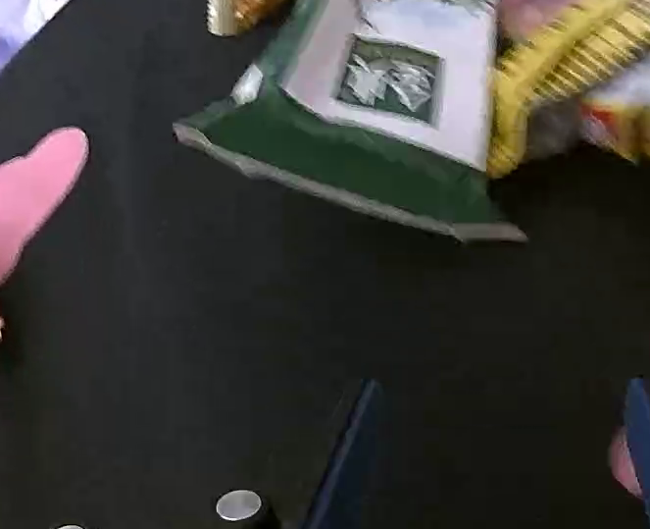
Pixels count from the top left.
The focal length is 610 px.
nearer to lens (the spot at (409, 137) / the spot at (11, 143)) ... The spot at (409, 137).
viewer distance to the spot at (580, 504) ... 0.12 meters.
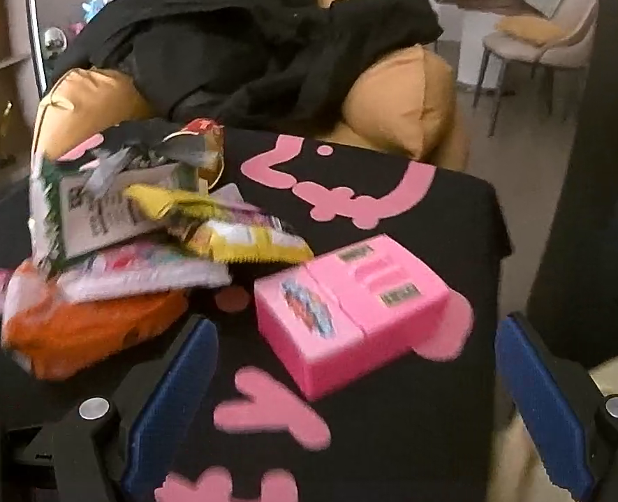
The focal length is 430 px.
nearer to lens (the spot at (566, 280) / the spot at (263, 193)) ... The spot at (263, 193).
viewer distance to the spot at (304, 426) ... 0.24 meters.
